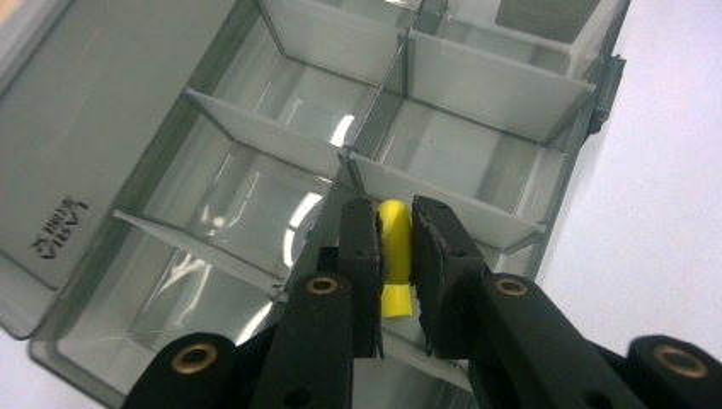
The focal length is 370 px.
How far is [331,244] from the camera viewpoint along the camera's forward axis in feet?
0.423

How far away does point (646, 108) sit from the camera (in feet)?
0.512

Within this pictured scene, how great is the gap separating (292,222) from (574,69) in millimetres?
139

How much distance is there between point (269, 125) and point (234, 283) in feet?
0.225

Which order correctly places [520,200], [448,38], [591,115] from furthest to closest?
[448,38] → [520,200] → [591,115]

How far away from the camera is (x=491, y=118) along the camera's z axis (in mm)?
152

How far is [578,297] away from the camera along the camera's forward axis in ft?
0.457

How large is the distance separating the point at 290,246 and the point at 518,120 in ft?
0.344

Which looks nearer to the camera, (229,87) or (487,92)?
(487,92)

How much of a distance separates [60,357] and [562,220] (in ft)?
0.597

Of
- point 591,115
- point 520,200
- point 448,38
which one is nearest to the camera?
point 591,115

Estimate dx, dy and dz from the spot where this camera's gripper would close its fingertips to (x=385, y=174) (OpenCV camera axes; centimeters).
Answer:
(-0.2, -1.7, 0.5)

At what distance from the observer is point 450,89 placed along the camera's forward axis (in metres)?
0.146

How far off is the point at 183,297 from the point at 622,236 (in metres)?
0.178

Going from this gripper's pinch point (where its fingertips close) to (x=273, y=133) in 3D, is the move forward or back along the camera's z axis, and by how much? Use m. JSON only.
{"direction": "forward", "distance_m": 0.020}

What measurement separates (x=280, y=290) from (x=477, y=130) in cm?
10.8

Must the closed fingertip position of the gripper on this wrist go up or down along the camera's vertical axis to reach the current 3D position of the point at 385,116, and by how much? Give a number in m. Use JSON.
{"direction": "up", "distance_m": 0.042}

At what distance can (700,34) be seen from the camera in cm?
16.2

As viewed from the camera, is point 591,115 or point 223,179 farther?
point 223,179

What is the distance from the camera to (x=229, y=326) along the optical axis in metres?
0.148

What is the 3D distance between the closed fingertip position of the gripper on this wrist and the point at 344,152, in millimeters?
29

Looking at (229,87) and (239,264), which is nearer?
(239,264)

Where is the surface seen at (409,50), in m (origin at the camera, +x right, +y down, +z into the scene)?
(0.017, -0.055, 0.132)

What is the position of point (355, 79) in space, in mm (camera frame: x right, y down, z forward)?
(-3, -58, 171)

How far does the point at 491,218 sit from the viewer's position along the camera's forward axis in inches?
4.49

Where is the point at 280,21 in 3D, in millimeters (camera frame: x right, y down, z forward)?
(-33, -75, 151)

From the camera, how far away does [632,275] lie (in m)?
0.140
